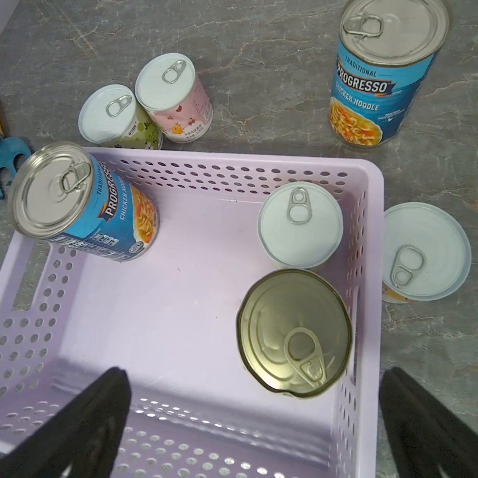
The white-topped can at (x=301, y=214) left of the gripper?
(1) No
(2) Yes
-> (1)
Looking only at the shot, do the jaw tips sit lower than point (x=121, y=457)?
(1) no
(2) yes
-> (1)
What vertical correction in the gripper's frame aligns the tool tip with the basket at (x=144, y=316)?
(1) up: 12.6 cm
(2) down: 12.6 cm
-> (2)
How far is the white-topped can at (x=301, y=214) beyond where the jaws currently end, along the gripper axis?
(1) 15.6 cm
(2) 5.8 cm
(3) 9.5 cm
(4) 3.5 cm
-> (1)
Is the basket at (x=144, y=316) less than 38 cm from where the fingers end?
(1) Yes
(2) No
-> (1)
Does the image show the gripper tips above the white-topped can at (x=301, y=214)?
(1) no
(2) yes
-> (1)
